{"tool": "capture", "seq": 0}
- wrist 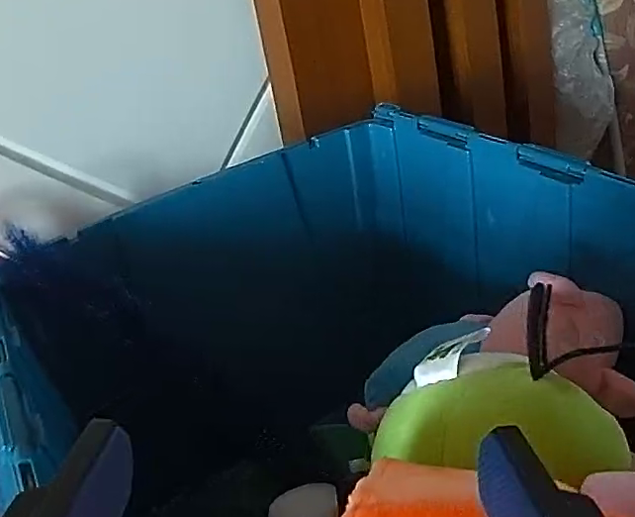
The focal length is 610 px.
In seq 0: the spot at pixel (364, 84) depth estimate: 30.1 inches
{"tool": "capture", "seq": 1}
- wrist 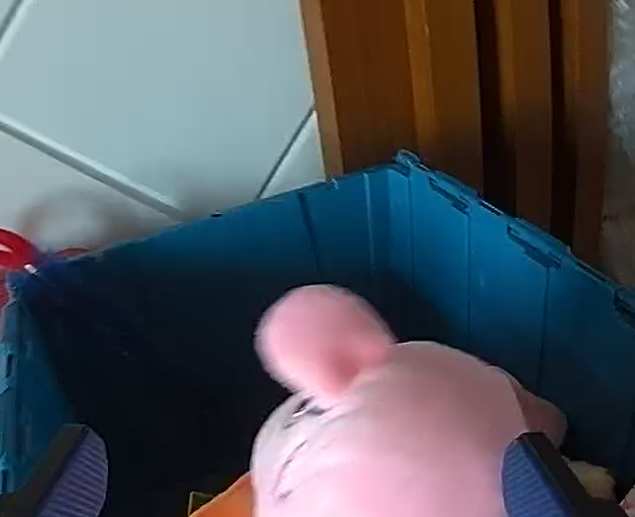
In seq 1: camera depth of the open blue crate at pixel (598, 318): 14.6 inches
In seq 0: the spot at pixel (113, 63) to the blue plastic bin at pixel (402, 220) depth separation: 3.5 inches
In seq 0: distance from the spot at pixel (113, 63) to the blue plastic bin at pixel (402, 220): 15.4 inches
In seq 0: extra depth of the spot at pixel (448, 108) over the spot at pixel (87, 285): 16.9 inches
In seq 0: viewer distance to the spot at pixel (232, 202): 20.6 inches
